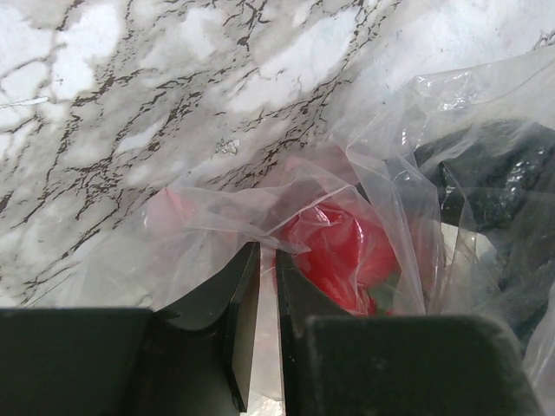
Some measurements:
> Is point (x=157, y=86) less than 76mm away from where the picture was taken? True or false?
False
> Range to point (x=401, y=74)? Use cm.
Approx. 19.1cm
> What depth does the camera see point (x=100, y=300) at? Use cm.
Approx. 14.6cm
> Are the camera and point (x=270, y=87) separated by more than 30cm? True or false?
False
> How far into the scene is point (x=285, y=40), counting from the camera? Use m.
Approx. 0.143m
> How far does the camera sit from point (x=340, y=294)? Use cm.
Approx. 15.6cm
